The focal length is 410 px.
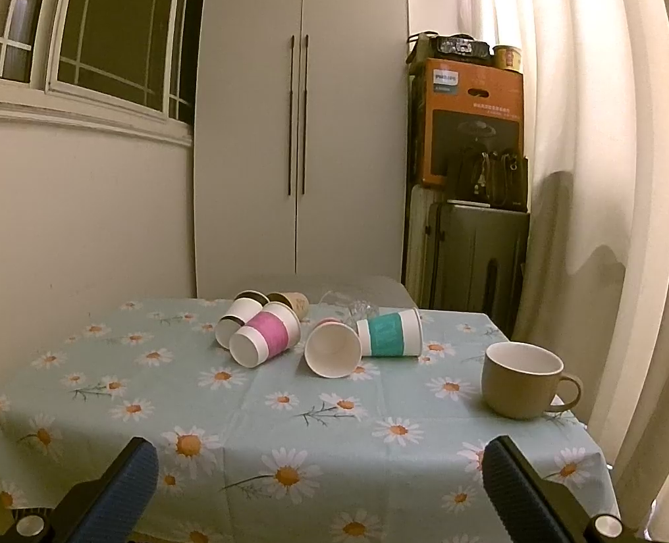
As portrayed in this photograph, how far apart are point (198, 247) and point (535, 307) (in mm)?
1537

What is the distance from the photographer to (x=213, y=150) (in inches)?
72.58

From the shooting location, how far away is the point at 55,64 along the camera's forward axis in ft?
2.668

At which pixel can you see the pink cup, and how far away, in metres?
(266,336), 0.546 metres

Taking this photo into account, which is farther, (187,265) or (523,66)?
(187,265)

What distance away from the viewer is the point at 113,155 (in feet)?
3.974

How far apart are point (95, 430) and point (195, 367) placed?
18.8cm

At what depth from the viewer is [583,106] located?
0.973m

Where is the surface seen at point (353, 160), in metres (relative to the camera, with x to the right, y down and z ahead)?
(0.092, -0.518, 1.829)

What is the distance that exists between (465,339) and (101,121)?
1218 mm

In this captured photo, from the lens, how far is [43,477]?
0.369m

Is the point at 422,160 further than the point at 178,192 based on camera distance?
No

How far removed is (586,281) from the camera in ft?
3.389

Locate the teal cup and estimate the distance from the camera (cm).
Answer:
(388, 334), 57.2 cm

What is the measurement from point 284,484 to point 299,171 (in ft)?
5.396

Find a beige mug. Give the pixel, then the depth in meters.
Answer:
[523, 380], 0.400 meters

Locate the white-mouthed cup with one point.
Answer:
(332, 347)

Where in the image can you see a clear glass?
[351,302]

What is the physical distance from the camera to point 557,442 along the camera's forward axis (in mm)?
370

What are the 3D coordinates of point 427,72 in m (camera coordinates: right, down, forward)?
(0.374, -0.815, 1.472)

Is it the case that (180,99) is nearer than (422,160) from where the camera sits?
No

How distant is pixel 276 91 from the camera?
1778mm
